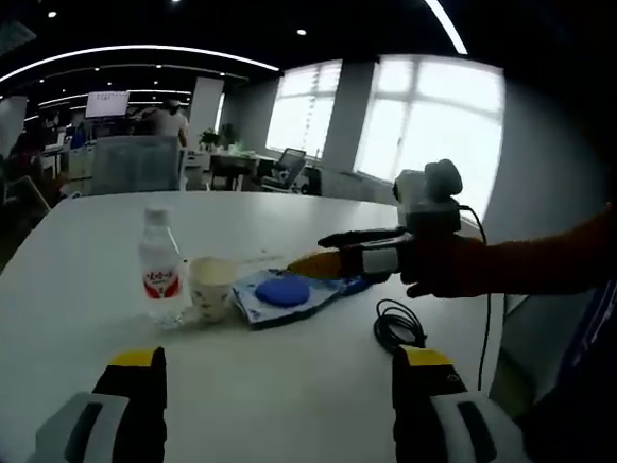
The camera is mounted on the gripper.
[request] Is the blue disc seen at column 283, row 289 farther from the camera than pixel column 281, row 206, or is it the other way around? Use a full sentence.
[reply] From the camera's viewpoint, the farther of the blue disc seen at column 283, row 289 and pixel column 281, row 206 is pixel column 281, row 206.
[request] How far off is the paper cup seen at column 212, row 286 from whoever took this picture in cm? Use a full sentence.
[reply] The camera depth at the paper cup seen at column 212, row 286 is 28.2 centimetres.
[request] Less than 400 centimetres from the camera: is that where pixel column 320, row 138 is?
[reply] Yes.
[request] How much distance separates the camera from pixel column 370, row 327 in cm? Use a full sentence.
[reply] Along the camera's viewing axis, pixel column 370, row 327 is 35.4 centimetres out.
